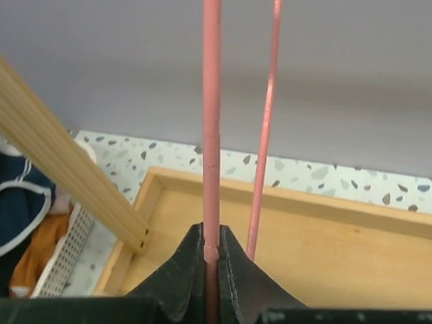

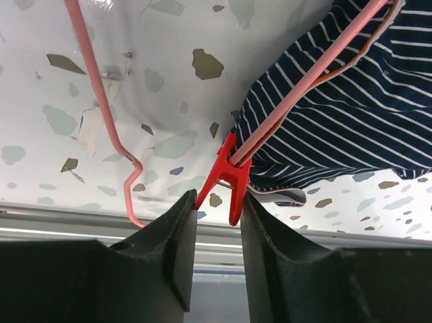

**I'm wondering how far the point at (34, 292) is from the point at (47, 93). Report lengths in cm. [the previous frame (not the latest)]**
37.8 centimetres.

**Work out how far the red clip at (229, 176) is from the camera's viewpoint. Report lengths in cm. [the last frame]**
13.0 centimetres.

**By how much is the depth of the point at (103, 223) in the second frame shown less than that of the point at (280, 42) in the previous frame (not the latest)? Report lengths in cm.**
23.3 centimetres.

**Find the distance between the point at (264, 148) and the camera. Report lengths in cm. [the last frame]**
16.1 centimetres.

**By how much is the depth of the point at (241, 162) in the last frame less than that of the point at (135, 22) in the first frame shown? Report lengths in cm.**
38.1 centimetres.

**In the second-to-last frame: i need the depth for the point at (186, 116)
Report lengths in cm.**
65.9 centimetres.

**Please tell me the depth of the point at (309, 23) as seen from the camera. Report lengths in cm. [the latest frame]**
13.2 centimetres.

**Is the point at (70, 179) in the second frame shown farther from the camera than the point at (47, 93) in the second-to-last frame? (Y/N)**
N.

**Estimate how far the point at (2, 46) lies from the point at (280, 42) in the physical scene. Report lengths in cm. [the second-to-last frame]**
46.8 centimetres.

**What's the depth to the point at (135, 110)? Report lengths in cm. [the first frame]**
68.9 centimetres.

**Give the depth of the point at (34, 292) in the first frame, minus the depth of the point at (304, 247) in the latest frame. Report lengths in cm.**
45.1 centimetres.

